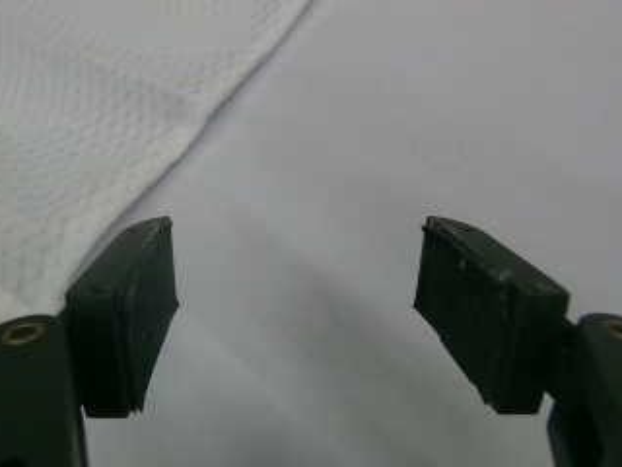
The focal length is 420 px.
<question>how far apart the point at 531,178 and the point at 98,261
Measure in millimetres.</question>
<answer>roughly 157 millimetres</answer>
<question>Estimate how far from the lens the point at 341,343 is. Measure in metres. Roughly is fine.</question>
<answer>Estimated at 0.14 metres.</answer>
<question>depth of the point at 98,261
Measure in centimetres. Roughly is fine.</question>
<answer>Around 7 centimetres.</answer>
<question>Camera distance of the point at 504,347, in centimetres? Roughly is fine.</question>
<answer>Maybe 8 centimetres.</answer>
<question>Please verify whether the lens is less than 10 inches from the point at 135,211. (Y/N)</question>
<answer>Y</answer>
